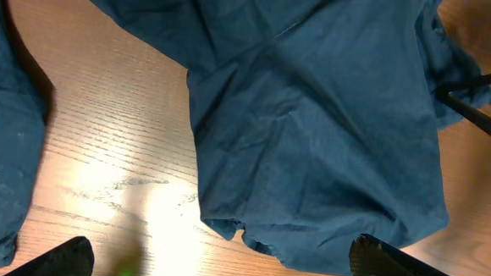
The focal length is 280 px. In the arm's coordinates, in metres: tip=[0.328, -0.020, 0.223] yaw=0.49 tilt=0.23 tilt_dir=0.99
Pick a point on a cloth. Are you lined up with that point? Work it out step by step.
Cloth: pixel (317, 74)
Spot straight below the gripper: (179, 113)
Gap right in the picture ≈ 0.147 m
Gap up in the picture ≈ 0.043 m
Picture right, in the arm's axes = (cos(yaw), sin(yaw)) = (cos(0.49), sin(0.49)) = (0.882, 0.471)
Picture up, in the arm's axes = (-sin(yaw), cos(yaw)) = (-0.471, 0.882)
Move = gap right × picture right + gap up × picture up = 0.147 × (0.882, 0.471) + 0.043 × (-0.471, 0.882) = (0.109, 0.107) m
New position = tip + move = (0.328, -0.020) + (0.109, 0.107) = (0.437, 0.087) m
Length of the move = √(0.109² + 0.107²) = 0.153 m
Lined up (within 0.02 m)? 0.153 ≥ 0.02, so no
